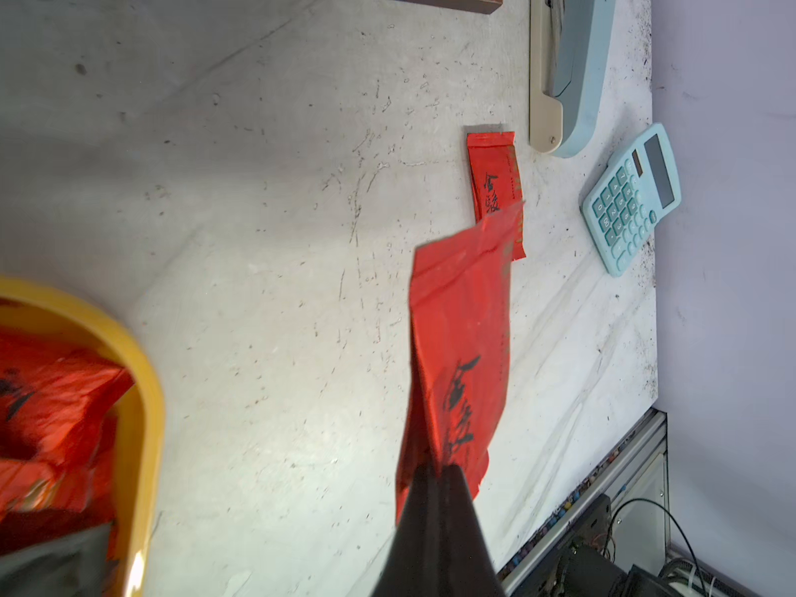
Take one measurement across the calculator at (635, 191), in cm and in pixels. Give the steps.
True size ≈ 15.5 cm
Edge pixels: (595, 242), (670, 148)
Size in the image = sqrt((670 - 595)^2 + (242 - 148)^2) = 120 px
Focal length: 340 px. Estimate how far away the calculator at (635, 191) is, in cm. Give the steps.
Distance from the camera = focal length * true size / size in the image = 340 * 15.5 / 120 = 43.9 cm
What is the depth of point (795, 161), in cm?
39.7
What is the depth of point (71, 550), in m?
0.136
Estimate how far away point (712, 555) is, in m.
0.601
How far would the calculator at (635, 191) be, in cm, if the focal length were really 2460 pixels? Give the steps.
Distance from the camera = focal length * true size / size in the image = 2460 * 15.5 / 120 = 317.8 cm
